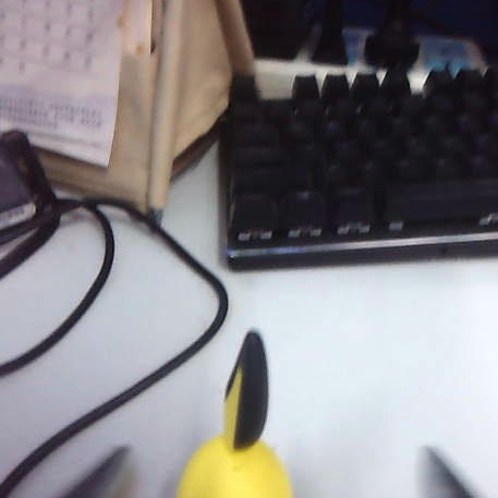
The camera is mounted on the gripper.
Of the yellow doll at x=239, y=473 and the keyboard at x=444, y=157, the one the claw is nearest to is the yellow doll.
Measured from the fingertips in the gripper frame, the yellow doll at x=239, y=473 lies 0.4 inches to the left, 1.0 inches down and 0.6 inches forward.
